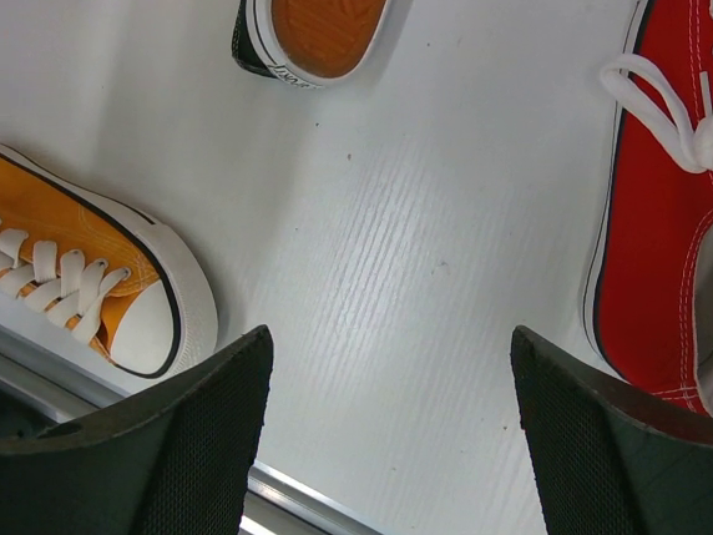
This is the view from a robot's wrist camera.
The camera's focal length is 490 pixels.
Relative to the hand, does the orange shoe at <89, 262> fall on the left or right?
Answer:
Left
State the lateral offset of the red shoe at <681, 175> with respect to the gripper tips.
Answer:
123 mm to the right
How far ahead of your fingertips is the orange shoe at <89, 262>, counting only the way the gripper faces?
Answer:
Approximately 111 mm
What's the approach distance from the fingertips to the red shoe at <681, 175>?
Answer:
Approximately 80 mm
